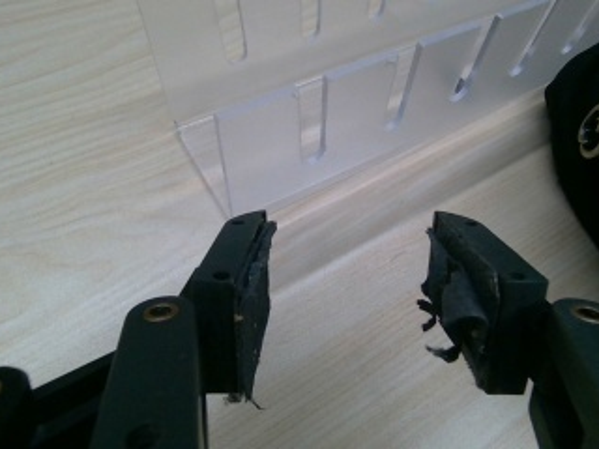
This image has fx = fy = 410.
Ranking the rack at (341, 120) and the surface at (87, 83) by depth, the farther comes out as the surface at (87, 83).
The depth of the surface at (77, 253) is 17 cm.
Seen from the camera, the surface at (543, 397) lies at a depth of 7 cm.
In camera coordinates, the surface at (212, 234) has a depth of 17 cm.
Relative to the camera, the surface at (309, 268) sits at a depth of 17 cm.
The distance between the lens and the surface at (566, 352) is 6 cm.
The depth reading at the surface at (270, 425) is 14 cm.
